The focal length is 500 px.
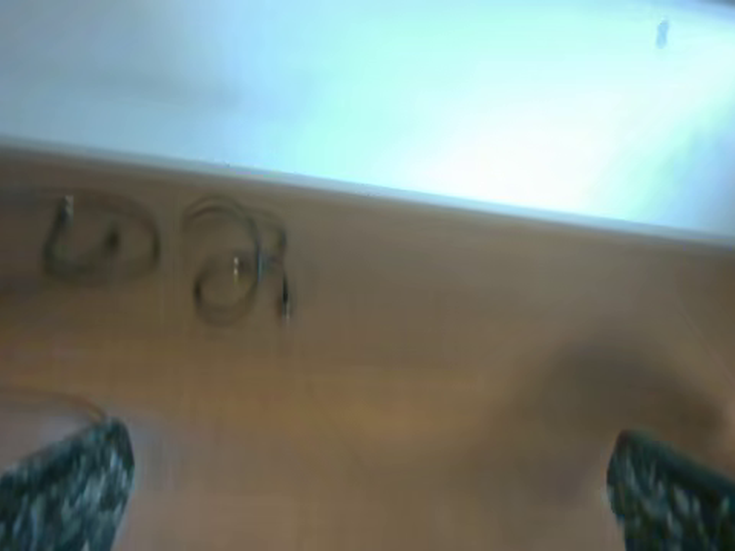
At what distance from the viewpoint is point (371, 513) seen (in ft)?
1.400

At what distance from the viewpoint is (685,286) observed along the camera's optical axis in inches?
32.36

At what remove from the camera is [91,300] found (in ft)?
1.885

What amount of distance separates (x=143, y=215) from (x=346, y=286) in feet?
1.043

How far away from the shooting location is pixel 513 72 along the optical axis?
2.541ft

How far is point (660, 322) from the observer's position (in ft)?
2.388

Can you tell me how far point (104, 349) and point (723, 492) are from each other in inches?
21.99

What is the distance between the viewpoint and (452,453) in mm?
487

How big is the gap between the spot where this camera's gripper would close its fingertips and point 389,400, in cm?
44.6

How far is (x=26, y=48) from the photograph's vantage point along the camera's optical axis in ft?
2.440

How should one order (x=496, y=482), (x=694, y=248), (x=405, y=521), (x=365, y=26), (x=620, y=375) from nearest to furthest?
(x=405, y=521), (x=496, y=482), (x=620, y=375), (x=365, y=26), (x=694, y=248)

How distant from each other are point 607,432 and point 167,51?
0.789 meters

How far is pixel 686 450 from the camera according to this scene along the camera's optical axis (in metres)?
0.536

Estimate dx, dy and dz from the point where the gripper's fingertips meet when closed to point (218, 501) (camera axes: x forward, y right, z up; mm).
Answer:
(320, -126, -154)

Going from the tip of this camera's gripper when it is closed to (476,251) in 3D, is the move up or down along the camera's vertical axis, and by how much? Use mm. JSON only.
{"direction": "up", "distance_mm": 72}

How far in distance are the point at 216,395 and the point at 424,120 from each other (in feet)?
1.803

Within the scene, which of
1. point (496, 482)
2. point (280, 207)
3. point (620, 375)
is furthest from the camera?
point (280, 207)

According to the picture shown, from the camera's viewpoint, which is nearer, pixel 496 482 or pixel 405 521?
pixel 405 521

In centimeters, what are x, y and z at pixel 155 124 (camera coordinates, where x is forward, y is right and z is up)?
(81.2, -34.3, 24.4)

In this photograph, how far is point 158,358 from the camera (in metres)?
0.524

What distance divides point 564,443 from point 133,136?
0.779 m

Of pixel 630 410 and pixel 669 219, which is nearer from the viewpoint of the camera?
pixel 630 410

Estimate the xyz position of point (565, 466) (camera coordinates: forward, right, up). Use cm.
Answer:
(49.7, 20.2, -19.4)

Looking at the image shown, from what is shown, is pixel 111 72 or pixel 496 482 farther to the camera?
pixel 111 72

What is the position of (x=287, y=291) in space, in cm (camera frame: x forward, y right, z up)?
(64.3, -10.3, -2.1)

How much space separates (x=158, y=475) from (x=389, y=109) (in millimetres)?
619

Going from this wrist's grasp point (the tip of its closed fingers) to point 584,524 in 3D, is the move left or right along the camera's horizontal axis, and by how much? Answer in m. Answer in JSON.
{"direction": "right", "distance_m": 0.198}
